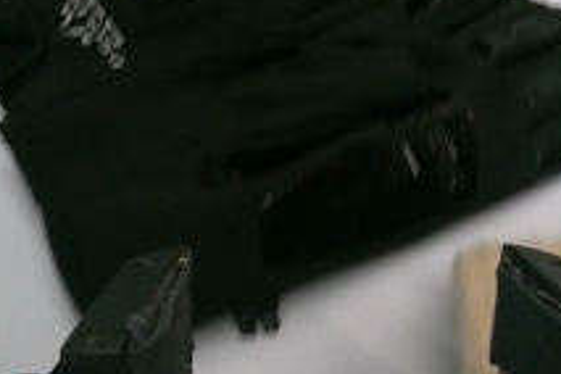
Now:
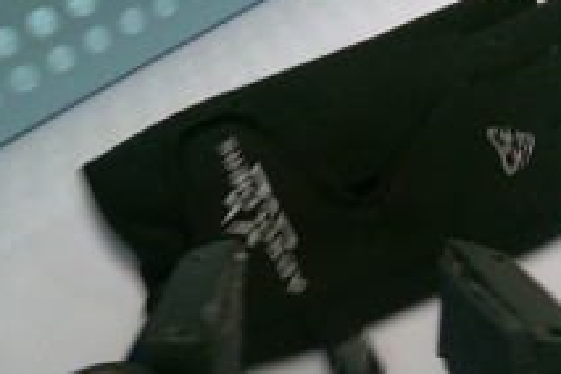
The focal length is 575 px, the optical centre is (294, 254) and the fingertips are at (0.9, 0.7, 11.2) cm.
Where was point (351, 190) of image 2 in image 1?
out of view
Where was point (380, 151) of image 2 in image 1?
out of view
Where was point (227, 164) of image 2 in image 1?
out of view
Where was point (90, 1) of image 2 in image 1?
out of view
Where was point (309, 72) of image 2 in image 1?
out of view
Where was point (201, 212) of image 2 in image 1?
[42, 22]
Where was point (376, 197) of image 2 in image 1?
out of view
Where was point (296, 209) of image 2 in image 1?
[120, 15]
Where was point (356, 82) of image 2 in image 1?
out of view
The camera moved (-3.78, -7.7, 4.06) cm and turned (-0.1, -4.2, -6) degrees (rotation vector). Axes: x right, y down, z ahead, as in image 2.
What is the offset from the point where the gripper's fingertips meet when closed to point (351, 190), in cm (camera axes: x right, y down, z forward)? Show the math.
In image 1: out of view, so can't triangulate
Depth ≈ 16.5 cm
Right of the camera = (x - centre x) * depth / focal length = (351 - 294) * 16.5 / 575 = 1.6 cm
Down from the camera = (y - centre y) * depth / focal length = (190 - 254) * 16.5 / 575 = -1.8 cm
From the fingertips = (right, down, depth) - fingertips = (1.6, -1.8, 16.5) - (0.9, 0.7, 11.2) = (0.7, -2.5, 5.3) cm
Between the fingers? no
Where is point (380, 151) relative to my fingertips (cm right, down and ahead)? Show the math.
In image 1: out of view, so can't triangulate
Depth ≈ 16.9 cm
Right of the camera = (x - centre x) * depth / focal length = (380 - 294) * 16.9 / 575 = 2.5 cm
Down from the camera = (y - centre y) * depth / focal length = (151 - 254) * 16.9 / 575 = -3.0 cm
From the fingertips = (right, down, depth) - fingertips = (2.5, -3.0, 16.9) - (0.9, 0.7, 11.2) = (1.6, -3.7, 5.7) cm
Between the fingers? no
